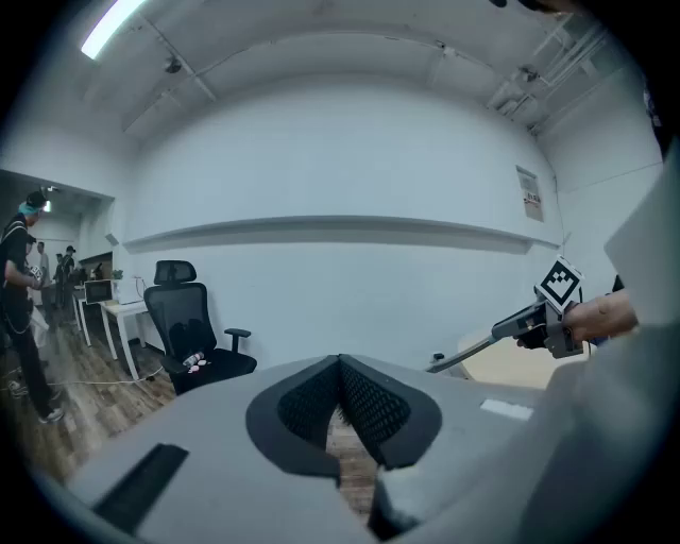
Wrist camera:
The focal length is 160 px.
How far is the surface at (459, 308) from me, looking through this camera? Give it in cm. 117.5
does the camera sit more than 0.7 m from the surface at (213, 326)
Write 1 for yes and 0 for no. 1
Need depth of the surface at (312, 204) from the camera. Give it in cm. 102.0
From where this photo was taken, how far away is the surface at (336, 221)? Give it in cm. 114.0
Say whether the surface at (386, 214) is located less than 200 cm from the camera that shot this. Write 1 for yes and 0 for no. 1
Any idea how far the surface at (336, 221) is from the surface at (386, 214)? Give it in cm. 35.8
